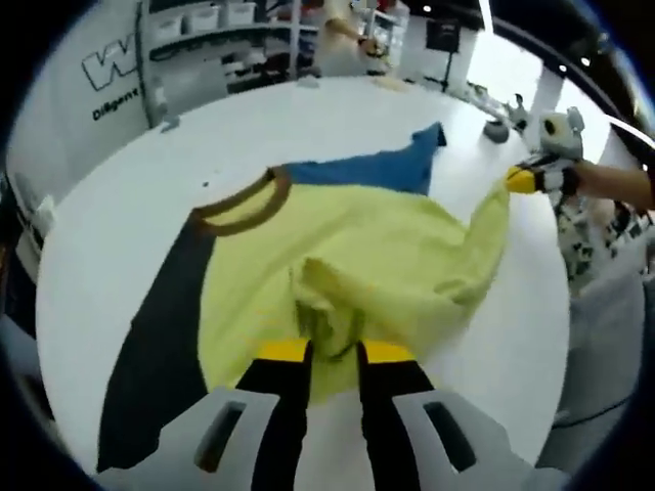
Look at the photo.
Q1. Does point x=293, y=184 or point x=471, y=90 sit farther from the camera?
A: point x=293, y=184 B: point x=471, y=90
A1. B

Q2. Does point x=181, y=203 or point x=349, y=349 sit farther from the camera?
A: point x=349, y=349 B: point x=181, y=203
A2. B

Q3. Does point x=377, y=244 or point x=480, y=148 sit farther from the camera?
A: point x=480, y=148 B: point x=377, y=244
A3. A

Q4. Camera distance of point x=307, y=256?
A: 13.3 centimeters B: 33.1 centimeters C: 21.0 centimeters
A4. C

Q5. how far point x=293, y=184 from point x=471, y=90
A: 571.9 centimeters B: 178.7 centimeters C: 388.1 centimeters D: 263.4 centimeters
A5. C

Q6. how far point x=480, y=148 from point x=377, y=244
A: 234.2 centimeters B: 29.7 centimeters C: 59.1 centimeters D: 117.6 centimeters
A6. C

